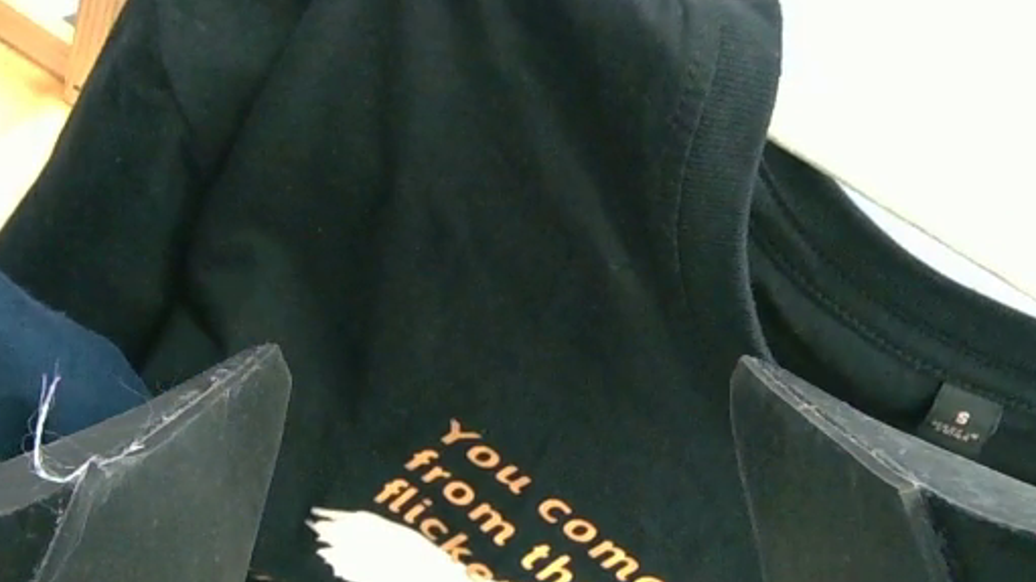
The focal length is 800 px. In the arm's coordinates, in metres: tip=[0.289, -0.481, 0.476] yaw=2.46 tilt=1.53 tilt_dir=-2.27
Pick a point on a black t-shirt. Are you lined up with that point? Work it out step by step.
Black t-shirt: pixel (400, 134)
Going straight down, the gripper lands at: (338, 535)
Gap right in the picture ≈ -0.023 m, after correcting for the viewing angle (in raw pixels, the point is right of the landing spot)
Gap up in the picture ≈ 0.062 m
Picture right, in the arm's axes = (cos(yaw), sin(yaw)) = (cos(2.46), sin(2.46)) = (-0.777, 0.630)
Picture up, in the arm's axes = (-sin(yaw), cos(yaw)) = (-0.630, -0.777)
Move = gap right · picture right + gap up · picture up = -0.023 · (-0.777, 0.630) + 0.062 · (-0.630, -0.777) = (-0.021, -0.063) m
Goal = tip + move = (0.289, -0.481) + (-0.021, -0.063) = (0.268, -0.544) m
Length of the move = √((-0.021)² + (-0.063)²) = 0.066 m
Lined up (within 0.02 m)? 0.066 ≥ 0.02, so no
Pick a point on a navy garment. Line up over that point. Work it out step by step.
Navy garment: pixel (3, 341)
Going straight down, the gripper lands at: (338, 535)
Gap right in the picture ≈ -0.084 m
Gap up in the picture ≈ -0.004 m
Picture right, in the arm's axes = (cos(yaw), sin(yaw)) = (cos(2.46), sin(2.46)) = (-0.777, 0.630)
Picture up, in the arm's axes = (-sin(yaw), cos(yaw)) = (-0.630, -0.777)
Move = gap right · picture right + gap up · picture up = -0.084 · (-0.777, 0.630) + (-0.004) · (-0.630, -0.777) = (0.068, -0.050) m
Goal = tip + move = (0.289, -0.481) + (0.068, -0.050) = (0.357, -0.531) m
Length of the move = √(0.068² + (-0.050)²) = 0.084 m
Lined up to begin with (within 0.02 m)? 0.084 ≥ 0.02, so no
